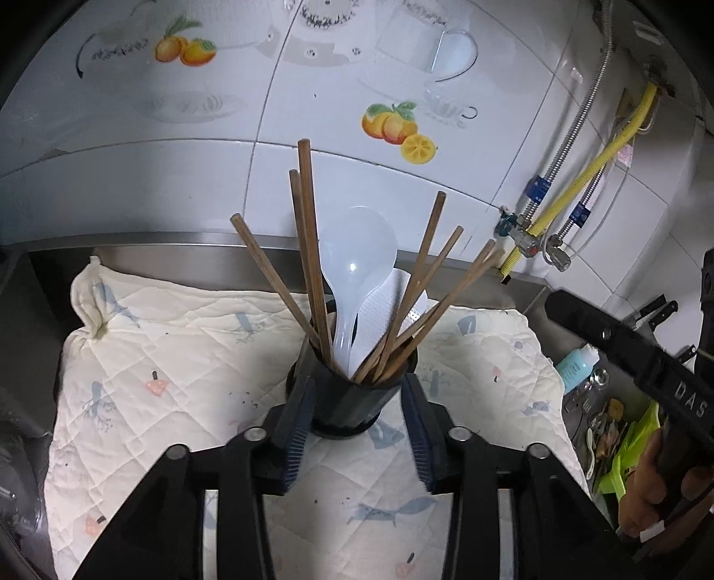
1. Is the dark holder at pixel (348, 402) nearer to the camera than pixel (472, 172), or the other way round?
The dark holder at pixel (348, 402).
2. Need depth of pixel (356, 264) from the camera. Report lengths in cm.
25.3 cm.
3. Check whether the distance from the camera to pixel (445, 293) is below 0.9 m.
Yep.
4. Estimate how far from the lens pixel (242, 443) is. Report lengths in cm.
7.0 cm.
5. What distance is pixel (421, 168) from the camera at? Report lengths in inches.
11.5 in.
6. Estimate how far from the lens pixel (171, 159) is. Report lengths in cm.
19.6 cm.
